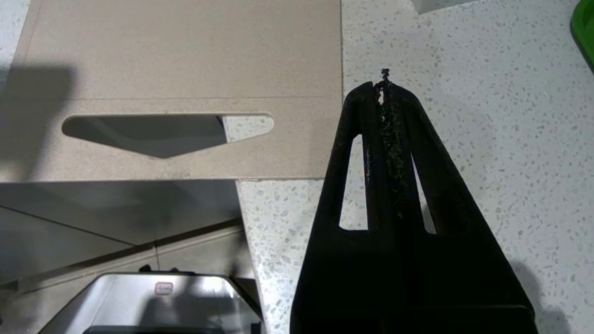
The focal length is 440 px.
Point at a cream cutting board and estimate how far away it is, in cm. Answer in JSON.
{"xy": [183, 20], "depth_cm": 35.2}
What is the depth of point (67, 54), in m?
0.339
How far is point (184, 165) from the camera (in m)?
0.305
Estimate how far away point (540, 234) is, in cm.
29.2
